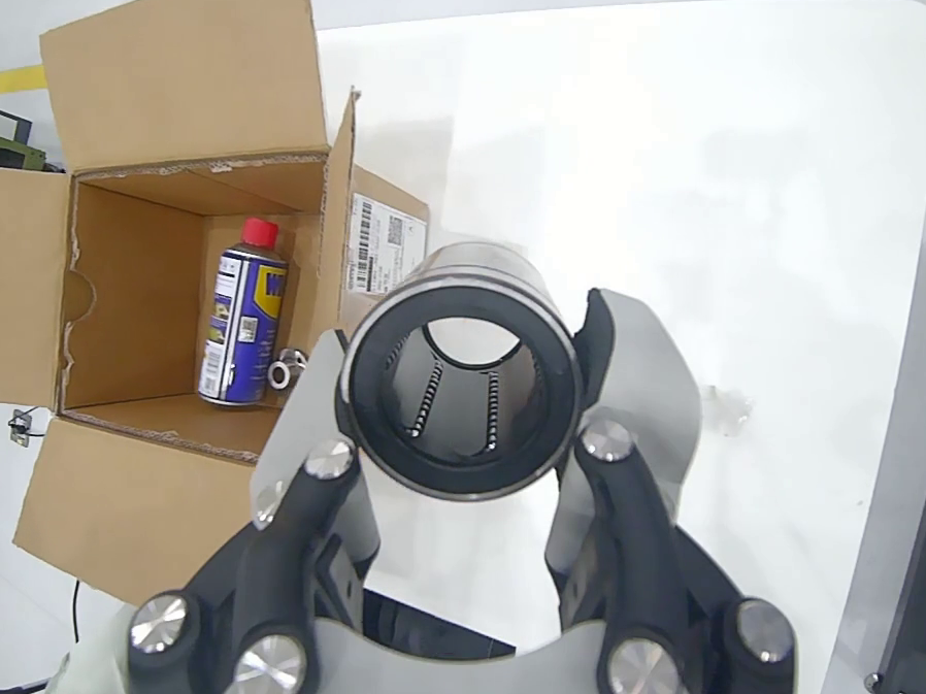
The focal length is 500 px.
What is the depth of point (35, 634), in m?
1.618
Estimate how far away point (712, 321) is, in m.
0.401
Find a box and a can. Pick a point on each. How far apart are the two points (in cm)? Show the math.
Box: at (0, 296), depth: about 46.4 cm
Can: at (241, 312), depth: about 49.6 cm
Gap across the image: about 23.1 cm
Depth gap = 49.6 - 46.4 = 3.2 cm
Total distance = sqrt(gap across the image^2 + depth gap^2) = sqrt(23.1^2 + 3.2^2) = 23.3 cm
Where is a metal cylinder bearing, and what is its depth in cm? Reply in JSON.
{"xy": [463, 388], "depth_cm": 14.7}
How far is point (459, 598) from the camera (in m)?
0.474
